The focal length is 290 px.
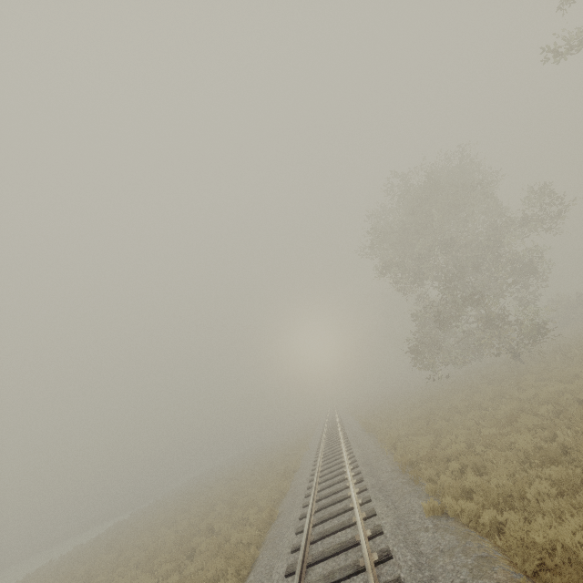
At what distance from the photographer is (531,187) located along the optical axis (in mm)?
19281

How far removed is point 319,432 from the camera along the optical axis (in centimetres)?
3325

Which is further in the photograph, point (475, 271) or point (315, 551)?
point (475, 271)

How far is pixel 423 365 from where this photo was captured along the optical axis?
22438 millimetres

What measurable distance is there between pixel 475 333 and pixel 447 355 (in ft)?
8.47

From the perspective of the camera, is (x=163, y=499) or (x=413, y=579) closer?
(x=413, y=579)

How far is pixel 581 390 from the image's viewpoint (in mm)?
11156

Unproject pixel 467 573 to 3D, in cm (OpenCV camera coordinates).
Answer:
(291, 466, 482)

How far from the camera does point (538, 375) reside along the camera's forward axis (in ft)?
51.6

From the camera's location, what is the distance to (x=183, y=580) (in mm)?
9750

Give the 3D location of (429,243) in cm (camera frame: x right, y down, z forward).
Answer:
(994, -345, 2100)

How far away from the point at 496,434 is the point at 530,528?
614cm

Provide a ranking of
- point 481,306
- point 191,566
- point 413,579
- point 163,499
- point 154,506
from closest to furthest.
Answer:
point 413,579, point 191,566, point 481,306, point 154,506, point 163,499

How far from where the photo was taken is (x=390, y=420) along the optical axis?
2223cm

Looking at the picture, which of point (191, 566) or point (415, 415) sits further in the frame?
point (415, 415)

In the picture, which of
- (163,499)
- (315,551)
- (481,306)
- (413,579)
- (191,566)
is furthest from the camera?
(163,499)

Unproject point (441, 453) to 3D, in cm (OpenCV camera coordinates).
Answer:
(571, 616, 1111)

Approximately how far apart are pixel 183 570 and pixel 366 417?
71.0 feet

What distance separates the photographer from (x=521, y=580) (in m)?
4.34
